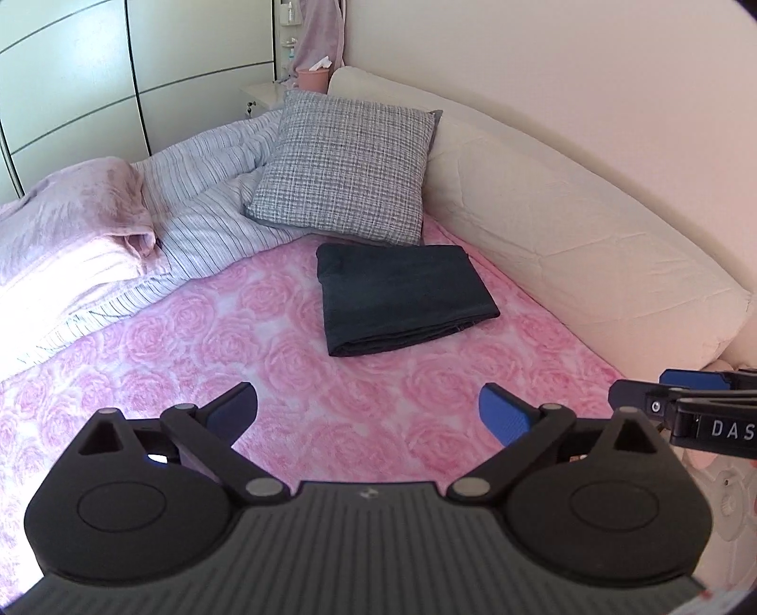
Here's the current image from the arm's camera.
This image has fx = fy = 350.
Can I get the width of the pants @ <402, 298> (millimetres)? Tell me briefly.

Edge to edge, the pants @ <402, 298> spans 339 mm.

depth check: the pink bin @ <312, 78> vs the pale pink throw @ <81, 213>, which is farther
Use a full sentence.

Of the pink bin @ <312, 78> and the pale pink throw @ <81, 213>, the more remote from the camera is the pink bin.

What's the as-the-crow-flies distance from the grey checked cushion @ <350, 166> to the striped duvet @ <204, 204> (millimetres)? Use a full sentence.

distance from the grey checked cushion @ <350, 166> to the striped duvet @ <204, 204> is roughly 355 mm

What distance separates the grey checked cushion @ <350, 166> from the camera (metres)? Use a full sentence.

From where the picture was taken, the grey checked cushion @ <350, 166> is about 0.721 m away.

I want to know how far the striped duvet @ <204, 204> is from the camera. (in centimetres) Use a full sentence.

The striped duvet @ <204, 204> has a depth from the camera of 74.0 cm.

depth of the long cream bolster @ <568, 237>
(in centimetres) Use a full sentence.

The range from the camera to the long cream bolster @ <568, 237> is 60.3 cm.

